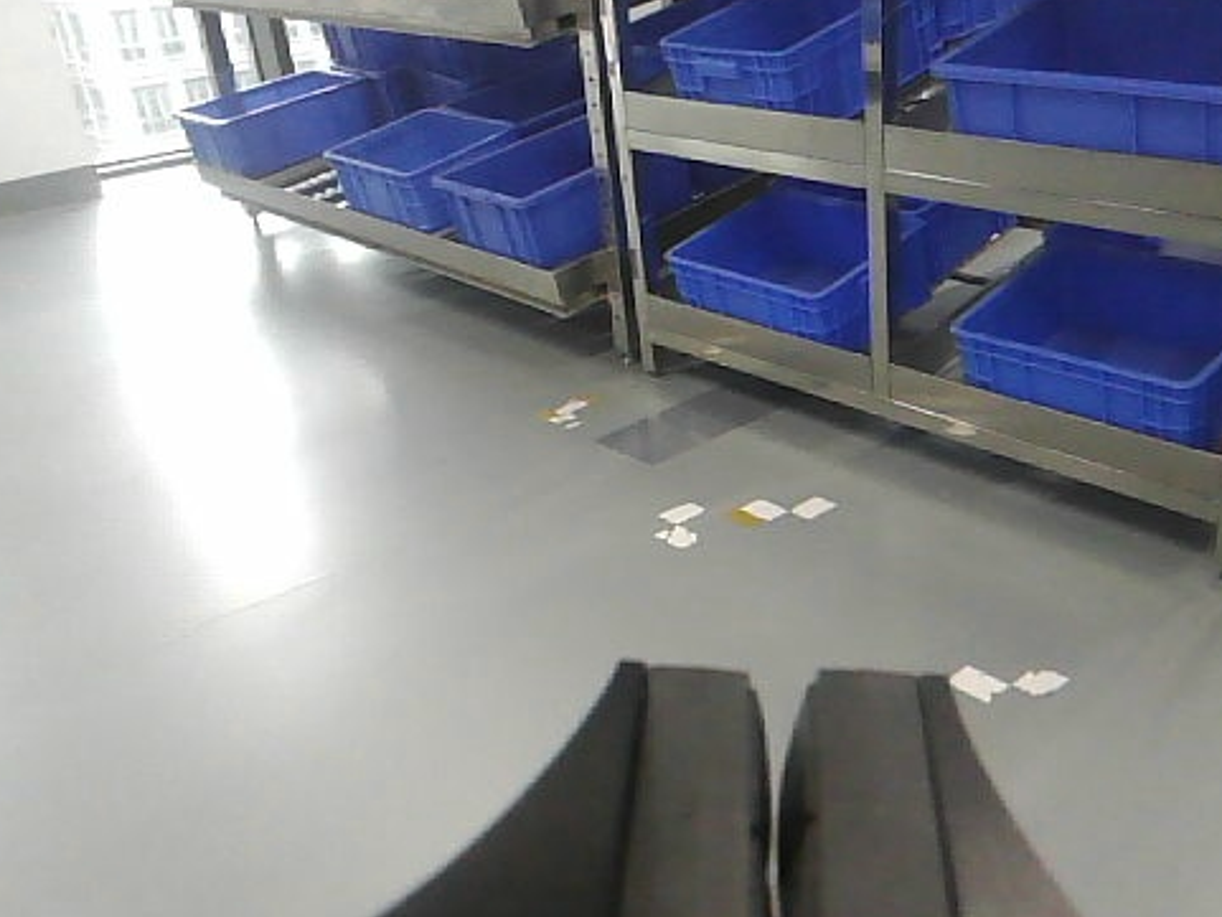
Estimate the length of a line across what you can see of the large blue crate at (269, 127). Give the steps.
Actual span ≈ 50.7 cm
Endpoints: (196, 152), (377, 92)
Span in pixels = √((377 - 196)² + (152 - 92)²) = 191 px
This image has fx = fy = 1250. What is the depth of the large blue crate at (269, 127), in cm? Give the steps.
Distance = focal length · actual span / span in pixels = 1250 · 50.7 / 191 = 331.8 cm
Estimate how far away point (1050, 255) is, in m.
2.059
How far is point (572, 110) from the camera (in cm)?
298.4
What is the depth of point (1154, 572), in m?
1.764
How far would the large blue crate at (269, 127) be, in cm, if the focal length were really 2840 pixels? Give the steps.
Distance = focal length · actual span / span in pixels = 2840 · 50.7 / 191 = 753.9 cm
